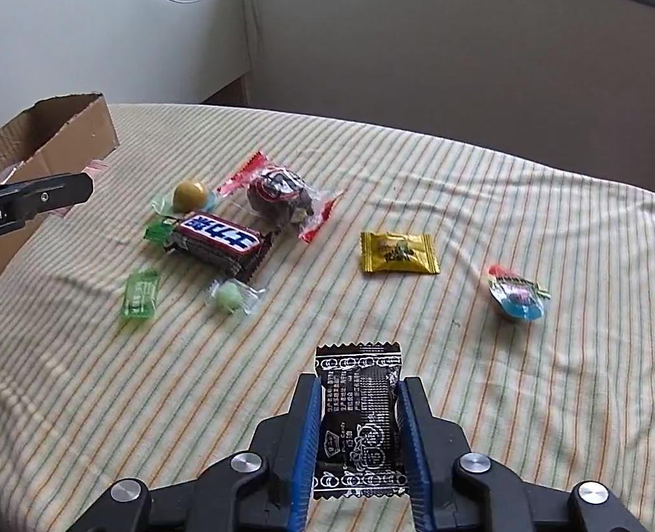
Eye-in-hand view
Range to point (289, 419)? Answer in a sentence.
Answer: Point (289, 419) lies at roughly 92 millimetres from the camera.
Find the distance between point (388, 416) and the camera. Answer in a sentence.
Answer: From where the picture was taken, point (388, 416) is about 108 millimetres away.
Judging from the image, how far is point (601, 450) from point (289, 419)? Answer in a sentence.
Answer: Between point (601, 450) and point (289, 419), the distance is 166 millimetres.
